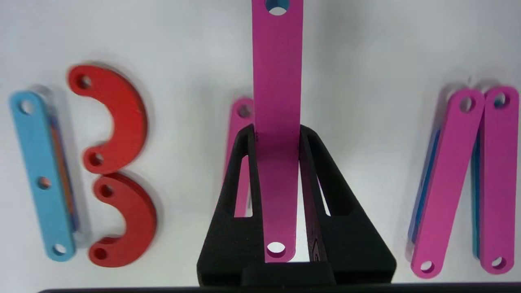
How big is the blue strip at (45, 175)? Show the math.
Actual size ~ 11.9 cm
Edges: (24, 91), (66, 260)
Size in the image = sqrt((66 - 24)**2 + (260 - 91)**2) = 174 px
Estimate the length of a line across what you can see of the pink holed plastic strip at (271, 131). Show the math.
Actual size ~ 2.0 cm
Edges: (255, 131), (299, 131)
Size in the image = 299 - 255 = 44 px
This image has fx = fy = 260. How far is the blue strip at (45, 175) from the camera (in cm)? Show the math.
Distance from the camera = focal length * actual size / size in the image = 260 * 11.9 / 174 = 17.8 cm
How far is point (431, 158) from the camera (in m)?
0.17
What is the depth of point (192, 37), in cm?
16.3
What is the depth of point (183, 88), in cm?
17.0
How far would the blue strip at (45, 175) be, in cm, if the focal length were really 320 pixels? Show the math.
Distance from the camera = focal length * actual size / size in the image = 320 * 11.9 / 174 = 21.9 cm
